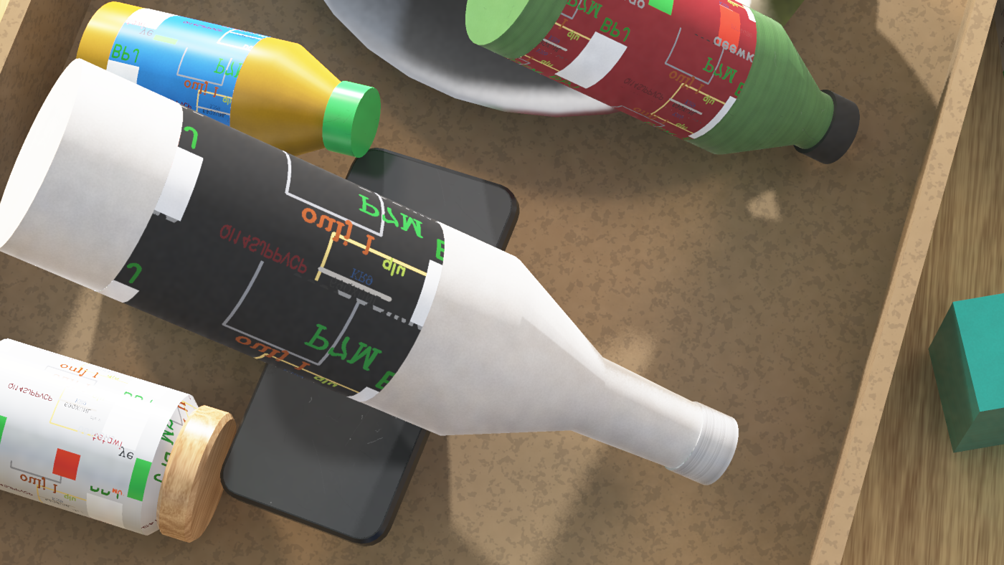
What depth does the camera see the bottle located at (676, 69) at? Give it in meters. 0.973
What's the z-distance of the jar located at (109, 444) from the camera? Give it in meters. 0.962
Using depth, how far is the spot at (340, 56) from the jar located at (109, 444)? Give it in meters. 0.223
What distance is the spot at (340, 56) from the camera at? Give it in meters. 1.081
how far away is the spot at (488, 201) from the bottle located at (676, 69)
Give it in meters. 0.094
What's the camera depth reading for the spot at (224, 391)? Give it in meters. 1.031
